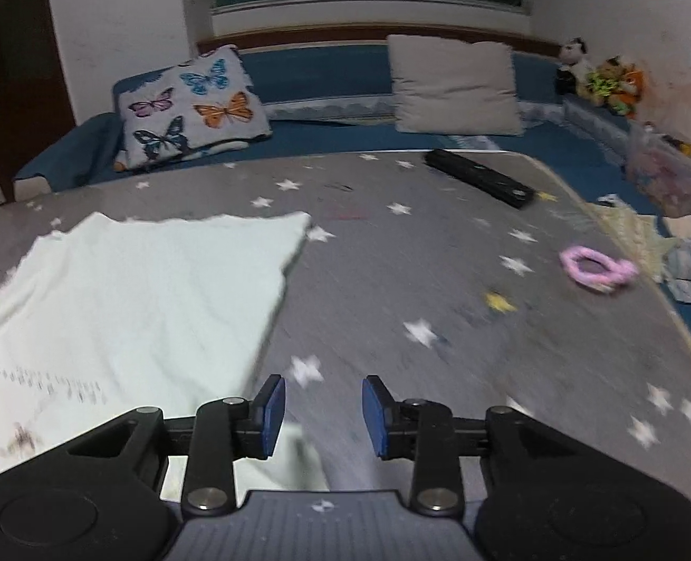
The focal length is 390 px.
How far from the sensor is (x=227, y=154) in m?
1.473

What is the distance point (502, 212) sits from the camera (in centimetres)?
41.9

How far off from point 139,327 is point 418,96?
1.625m

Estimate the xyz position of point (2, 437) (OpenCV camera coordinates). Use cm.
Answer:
(-26.4, 12.2, 19.7)

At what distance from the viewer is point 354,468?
205mm

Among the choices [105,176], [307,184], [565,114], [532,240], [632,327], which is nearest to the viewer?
[632,327]

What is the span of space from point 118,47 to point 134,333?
2086mm

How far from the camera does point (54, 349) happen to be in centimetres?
27.2

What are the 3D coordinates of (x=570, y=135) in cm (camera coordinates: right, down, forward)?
(109.5, -69.8, 157.7)

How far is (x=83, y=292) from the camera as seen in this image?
13.02 inches

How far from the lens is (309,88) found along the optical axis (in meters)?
1.695

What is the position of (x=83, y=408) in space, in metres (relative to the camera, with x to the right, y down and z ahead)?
(-0.190, 0.094, 0.228)

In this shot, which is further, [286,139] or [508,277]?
[286,139]

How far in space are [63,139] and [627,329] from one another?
78.40 inches

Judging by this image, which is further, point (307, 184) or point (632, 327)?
point (307, 184)

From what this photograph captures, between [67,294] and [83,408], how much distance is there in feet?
0.522

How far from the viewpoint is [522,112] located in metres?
1.687

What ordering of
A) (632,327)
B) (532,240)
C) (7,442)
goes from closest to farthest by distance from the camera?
1. (7,442)
2. (632,327)
3. (532,240)

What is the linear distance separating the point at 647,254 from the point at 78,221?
1255mm

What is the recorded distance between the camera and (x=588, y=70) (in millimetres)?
1504

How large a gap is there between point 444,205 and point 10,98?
2.871m

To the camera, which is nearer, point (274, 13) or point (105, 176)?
point (105, 176)

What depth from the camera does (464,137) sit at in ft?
5.154
